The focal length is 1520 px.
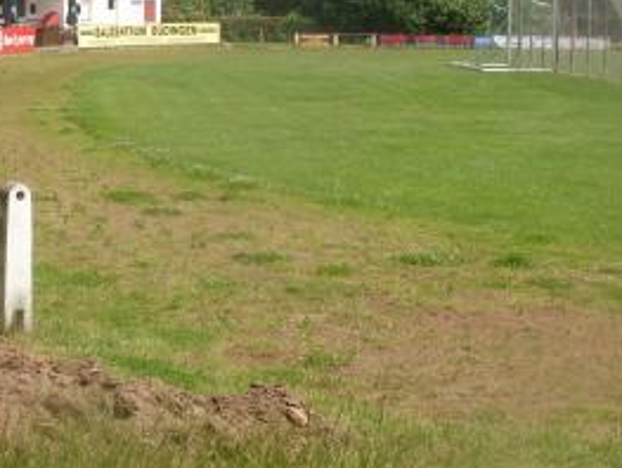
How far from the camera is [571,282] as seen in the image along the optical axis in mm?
12701

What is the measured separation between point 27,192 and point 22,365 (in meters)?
2.90

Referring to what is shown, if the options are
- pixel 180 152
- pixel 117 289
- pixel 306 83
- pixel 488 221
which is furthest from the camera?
pixel 306 83

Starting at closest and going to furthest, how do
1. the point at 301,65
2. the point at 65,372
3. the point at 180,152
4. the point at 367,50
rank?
the point at 65,372 < the point at 180,152 < the point at 301,65 < the point at 367,50

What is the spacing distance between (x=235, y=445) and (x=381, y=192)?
41.2ft

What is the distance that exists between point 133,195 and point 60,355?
8.94 metres

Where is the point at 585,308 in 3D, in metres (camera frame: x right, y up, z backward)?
(2.04, -0.55, -11.63)

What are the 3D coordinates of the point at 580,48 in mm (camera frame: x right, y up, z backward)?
(8143, 5629, -46498)

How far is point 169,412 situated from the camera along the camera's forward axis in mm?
6865

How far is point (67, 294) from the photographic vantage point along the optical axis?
39.1 ft

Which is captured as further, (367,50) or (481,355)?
(367,50)

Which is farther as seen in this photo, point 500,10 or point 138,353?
point 500,10

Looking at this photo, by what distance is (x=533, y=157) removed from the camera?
2323 centimetres

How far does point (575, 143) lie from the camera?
2554cm

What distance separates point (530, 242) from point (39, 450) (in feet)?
32.0

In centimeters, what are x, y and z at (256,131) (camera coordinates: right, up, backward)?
(-98, 187, -2759)

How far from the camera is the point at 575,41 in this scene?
47.0 m

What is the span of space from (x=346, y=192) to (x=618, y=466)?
11312 mm

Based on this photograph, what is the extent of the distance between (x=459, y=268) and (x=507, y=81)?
31982 millimetres

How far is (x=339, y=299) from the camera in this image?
1189cm

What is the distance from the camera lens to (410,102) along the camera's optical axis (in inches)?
1412

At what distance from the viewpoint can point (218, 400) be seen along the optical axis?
727cm

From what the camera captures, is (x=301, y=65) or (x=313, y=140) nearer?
(x=313, y=140)
